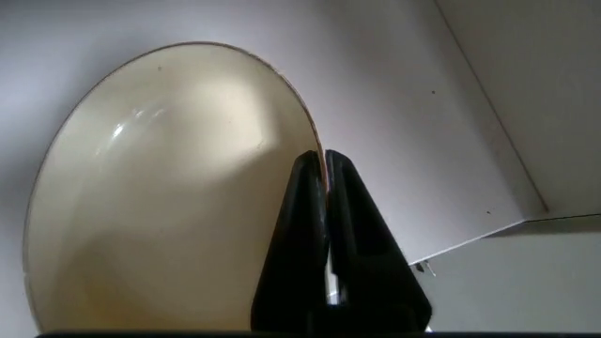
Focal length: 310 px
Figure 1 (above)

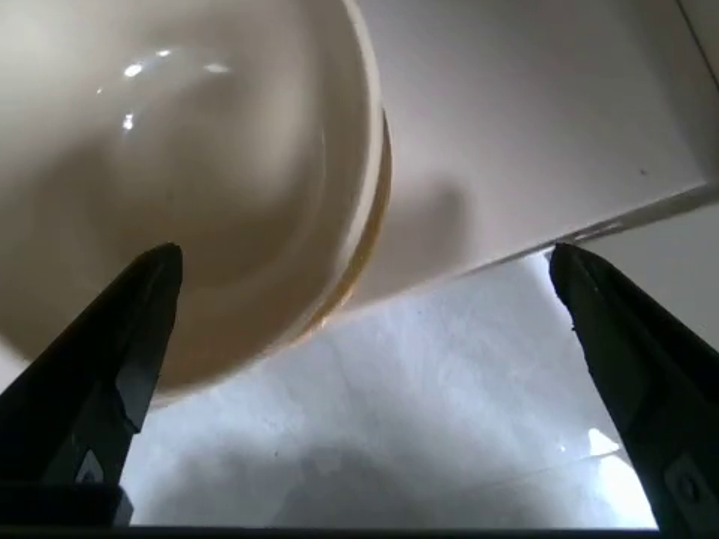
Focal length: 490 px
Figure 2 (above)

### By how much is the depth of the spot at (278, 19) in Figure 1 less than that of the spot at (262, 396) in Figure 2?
40.2 centimetres

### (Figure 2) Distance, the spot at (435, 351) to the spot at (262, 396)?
about 23.1 centimetres

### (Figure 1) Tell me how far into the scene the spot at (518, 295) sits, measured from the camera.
about 22.8 centimetres

